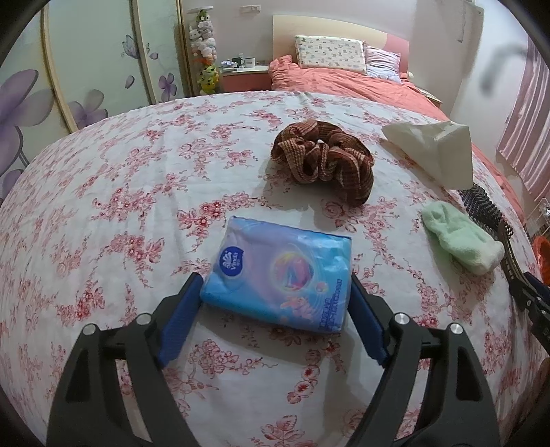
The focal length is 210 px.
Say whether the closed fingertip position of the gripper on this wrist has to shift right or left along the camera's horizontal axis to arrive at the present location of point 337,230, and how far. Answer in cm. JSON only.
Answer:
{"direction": "right", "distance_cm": 4.4}

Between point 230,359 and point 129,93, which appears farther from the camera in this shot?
point 129,93

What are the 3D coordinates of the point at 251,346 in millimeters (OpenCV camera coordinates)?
(-12, 64, 98)

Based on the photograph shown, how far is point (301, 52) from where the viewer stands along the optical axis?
1384mm

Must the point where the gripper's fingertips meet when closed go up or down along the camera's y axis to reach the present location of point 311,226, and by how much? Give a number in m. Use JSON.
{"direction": "up", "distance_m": 0.034}

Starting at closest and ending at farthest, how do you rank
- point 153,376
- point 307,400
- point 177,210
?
point 153,376 → point 307,400 → point 177,210

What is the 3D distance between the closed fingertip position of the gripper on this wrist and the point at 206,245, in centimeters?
4.9

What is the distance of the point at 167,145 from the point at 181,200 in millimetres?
101

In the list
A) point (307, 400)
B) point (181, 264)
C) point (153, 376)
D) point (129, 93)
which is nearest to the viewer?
point (153, 376)

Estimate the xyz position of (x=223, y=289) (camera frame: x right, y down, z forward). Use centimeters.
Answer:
(-2.5, 3.2, 9.9)

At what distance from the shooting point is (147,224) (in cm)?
14.4

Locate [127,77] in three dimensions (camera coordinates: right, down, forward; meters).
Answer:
(-0.895, -0.893, 0.814)

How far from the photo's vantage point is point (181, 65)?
4.850ft

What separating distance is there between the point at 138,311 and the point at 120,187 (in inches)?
5.32

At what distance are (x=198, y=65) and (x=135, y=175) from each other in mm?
2088

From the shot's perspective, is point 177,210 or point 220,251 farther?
point 177,210

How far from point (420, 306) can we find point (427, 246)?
0.053 metres

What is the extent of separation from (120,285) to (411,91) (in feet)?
7.259

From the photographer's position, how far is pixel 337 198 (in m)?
0.161

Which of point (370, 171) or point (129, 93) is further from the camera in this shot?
point (129, 93)

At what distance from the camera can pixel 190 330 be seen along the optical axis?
100 mm

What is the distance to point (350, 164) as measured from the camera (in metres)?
0.136

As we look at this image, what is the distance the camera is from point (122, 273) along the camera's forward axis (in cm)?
11.8

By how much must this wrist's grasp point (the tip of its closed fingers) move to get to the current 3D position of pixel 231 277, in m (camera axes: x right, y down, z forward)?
(-0.021, -0.008, -0.029)

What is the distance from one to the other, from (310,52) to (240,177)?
6.353ft

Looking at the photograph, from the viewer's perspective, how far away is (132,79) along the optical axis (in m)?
0.871

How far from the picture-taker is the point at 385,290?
0.115 m
